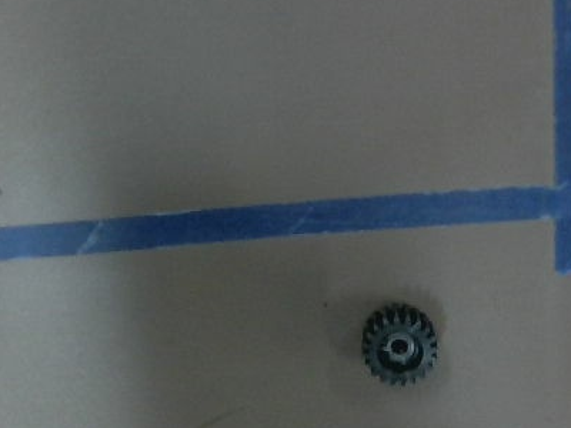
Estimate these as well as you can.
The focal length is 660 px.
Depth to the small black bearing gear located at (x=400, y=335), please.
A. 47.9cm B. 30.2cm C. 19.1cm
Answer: C.
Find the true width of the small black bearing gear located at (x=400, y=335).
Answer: 2.1cm.
